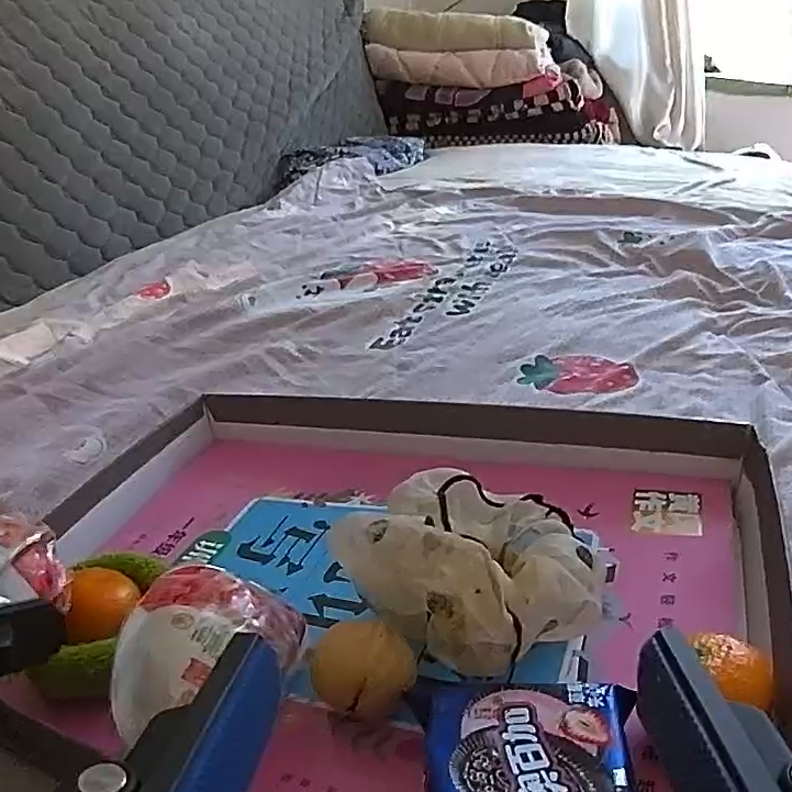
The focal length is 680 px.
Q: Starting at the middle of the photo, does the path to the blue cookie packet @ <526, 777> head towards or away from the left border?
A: Away from
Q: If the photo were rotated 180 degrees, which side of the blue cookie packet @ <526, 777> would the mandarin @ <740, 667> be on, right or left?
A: Left
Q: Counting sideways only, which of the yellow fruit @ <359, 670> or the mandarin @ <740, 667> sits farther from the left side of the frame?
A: The mandarin
